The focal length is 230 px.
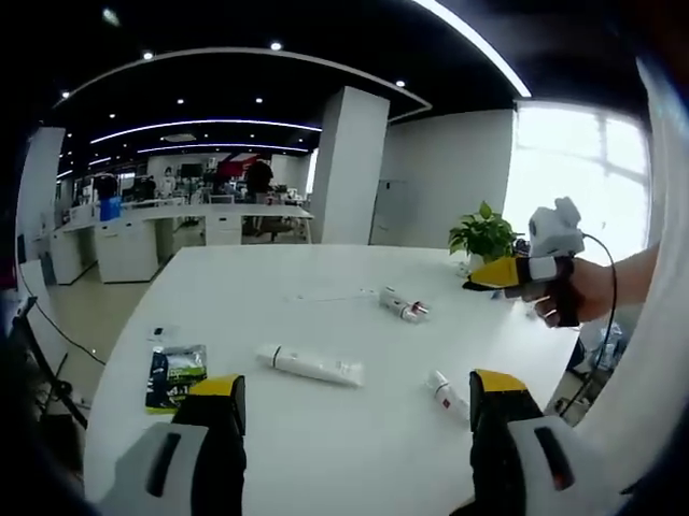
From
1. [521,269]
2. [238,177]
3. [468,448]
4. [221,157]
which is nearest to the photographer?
[521,269]

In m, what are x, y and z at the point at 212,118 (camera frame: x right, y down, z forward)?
(-2.926, -3.156, 3.165)

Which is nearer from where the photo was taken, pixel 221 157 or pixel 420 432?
pixel 420 432

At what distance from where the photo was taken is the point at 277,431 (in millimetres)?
238

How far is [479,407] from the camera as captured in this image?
0.075m

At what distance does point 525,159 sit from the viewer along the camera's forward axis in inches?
67.52

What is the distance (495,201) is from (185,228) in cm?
548.2

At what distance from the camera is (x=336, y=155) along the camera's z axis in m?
2.531

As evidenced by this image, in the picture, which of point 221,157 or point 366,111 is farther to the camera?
point 221,157

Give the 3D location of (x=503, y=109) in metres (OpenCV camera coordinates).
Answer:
(1.750, -1.936, 1.725)

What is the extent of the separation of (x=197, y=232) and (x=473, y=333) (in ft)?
15.988

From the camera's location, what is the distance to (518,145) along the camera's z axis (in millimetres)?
1748

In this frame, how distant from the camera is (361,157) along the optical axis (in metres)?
2.665

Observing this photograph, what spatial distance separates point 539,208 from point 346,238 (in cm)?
287.0

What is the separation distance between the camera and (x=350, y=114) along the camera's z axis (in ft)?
7.758

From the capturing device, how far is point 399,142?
3370mm

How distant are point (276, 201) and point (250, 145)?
3356 mm
